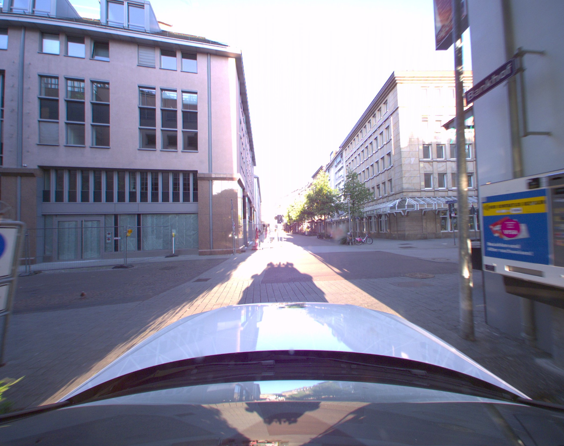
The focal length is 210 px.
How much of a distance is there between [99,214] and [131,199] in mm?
2023

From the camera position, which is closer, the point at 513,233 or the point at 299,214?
the point at 513,233

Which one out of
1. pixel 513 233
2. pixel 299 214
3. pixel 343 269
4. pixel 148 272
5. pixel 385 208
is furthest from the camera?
pixel 299 214

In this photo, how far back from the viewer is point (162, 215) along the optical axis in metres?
14.2

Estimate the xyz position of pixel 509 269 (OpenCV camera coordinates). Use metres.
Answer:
(2.39, 0.50, 2.25)

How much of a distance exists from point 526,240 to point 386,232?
83.1 feet

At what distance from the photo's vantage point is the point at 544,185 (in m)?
1.95

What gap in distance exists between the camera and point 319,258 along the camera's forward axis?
11.0 m

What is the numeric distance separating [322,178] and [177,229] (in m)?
25.7

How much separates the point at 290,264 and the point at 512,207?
783 cm

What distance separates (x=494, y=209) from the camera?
240 cm

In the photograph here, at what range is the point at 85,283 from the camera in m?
7.33

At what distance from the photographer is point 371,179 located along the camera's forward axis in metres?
28.7

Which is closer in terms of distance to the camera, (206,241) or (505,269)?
(505,269)

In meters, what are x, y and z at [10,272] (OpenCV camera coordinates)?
(-3.30, 0.60, 2.54)

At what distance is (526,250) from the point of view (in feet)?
6.89

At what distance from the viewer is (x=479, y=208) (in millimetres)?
2586

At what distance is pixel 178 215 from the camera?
563 inches

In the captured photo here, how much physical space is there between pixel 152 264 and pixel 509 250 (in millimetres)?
12894

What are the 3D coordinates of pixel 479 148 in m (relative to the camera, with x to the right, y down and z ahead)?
(2.83, -1.06, 3.09)

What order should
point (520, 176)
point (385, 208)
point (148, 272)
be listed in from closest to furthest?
point (520, 176), point (148, 272), point (385, 208)

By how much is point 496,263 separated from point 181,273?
910 centimetres

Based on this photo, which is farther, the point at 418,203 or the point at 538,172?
the point at 418,203
